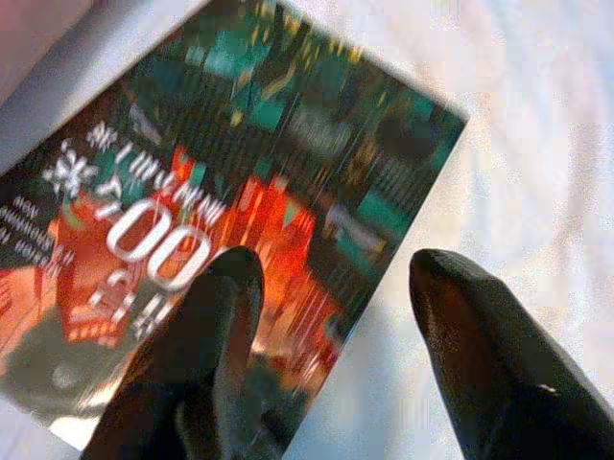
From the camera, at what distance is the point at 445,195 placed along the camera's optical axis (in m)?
0.18

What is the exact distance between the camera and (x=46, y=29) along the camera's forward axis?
0.511ft

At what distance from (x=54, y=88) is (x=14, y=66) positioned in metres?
0.02

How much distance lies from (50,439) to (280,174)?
12.7cm

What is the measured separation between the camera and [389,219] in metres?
0.17

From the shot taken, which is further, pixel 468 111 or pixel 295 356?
pixel 468 111

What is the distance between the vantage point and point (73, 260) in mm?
143

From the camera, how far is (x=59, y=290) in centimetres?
13.9

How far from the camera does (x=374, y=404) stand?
0.477ft

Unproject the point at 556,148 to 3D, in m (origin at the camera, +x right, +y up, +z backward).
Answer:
(0.134, 0.041, -0.208)

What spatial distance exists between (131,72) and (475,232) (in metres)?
0.18

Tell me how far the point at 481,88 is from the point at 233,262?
0.19 metres

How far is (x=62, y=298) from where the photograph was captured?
13.8 cm

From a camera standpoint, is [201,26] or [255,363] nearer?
[255,363]

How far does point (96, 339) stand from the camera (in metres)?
0.14

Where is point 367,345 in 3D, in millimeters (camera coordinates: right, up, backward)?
(24, -47, -151)

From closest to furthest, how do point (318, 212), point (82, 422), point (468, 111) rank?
1. point (82, 422)
2. point (318, 212)
3. point (468, 111)

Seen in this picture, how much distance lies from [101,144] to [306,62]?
108mm

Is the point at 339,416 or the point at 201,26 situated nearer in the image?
the point at 339,416

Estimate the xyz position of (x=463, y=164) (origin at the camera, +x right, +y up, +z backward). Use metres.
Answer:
(0.078, 0.030, -0.194)

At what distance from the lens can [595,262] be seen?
0.18m

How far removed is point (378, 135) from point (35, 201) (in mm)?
150

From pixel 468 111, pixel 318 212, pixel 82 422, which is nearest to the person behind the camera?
pixel 82 422
